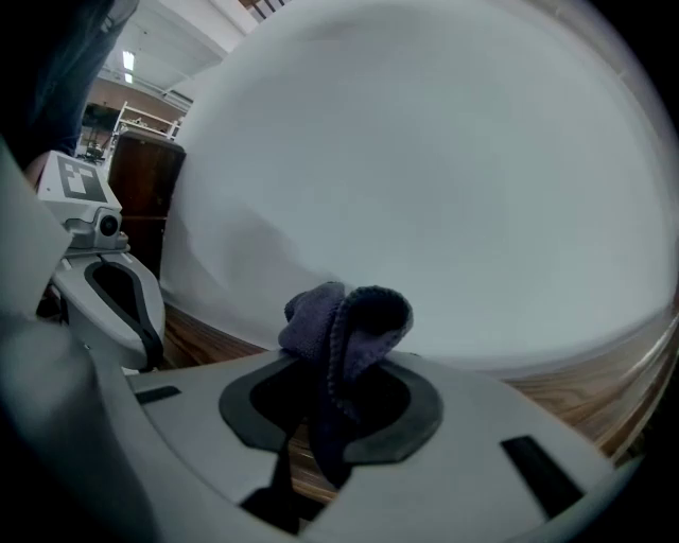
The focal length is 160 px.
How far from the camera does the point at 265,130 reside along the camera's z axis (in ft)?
0.511

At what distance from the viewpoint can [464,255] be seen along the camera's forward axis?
12.4 centimetres

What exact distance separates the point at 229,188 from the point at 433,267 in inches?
10.04

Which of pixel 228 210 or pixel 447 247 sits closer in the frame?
pixel 447 247

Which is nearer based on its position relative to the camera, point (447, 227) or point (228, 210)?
point (447, 227)

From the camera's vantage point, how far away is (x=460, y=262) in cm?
12.6

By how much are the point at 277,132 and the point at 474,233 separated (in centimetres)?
24.2

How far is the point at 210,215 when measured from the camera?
0.603ft

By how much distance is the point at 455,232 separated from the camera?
0.124 meters

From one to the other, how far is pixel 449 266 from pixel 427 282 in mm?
25

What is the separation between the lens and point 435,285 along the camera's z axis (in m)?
0.133

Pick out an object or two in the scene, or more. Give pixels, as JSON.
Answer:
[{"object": "cloth", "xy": [344, 319]}]

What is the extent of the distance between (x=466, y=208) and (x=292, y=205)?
17.0cm

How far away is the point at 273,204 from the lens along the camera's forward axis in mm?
163

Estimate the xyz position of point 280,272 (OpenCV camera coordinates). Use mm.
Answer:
(-65, 4, 170)

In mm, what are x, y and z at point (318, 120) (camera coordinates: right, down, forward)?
(-23, -162, 138)

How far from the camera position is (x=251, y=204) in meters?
0.170
